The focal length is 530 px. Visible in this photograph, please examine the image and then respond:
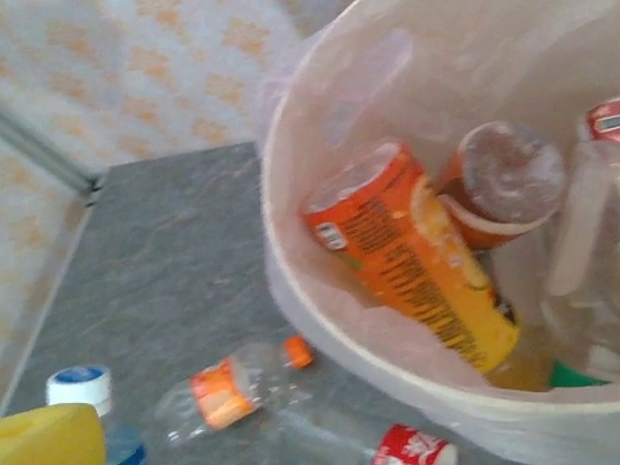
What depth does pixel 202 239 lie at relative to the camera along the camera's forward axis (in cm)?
69.9

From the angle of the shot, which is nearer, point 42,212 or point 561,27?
point 561,27

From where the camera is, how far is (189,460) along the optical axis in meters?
0.544

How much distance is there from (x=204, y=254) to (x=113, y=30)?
281mm

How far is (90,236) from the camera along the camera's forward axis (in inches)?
31.92

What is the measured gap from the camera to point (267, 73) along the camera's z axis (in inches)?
25.07

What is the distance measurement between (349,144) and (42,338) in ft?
2.016

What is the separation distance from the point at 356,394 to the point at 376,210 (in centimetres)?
30.2

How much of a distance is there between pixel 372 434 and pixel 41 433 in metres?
0.404

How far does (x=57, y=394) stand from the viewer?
28.6cm

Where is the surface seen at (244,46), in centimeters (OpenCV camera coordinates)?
(-7.3, -21.2, 60.8)

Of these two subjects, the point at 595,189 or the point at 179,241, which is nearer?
the point at 595,189

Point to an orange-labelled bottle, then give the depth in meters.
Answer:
(229,387), 0.503 meters

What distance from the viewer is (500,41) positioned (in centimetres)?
32.0

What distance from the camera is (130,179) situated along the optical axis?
839 mm

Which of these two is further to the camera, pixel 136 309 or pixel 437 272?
pixel 136 309

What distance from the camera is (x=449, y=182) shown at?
26.8 centimetres

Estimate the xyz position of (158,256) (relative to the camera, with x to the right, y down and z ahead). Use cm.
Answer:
(-19.9, 3.2, 72.1)
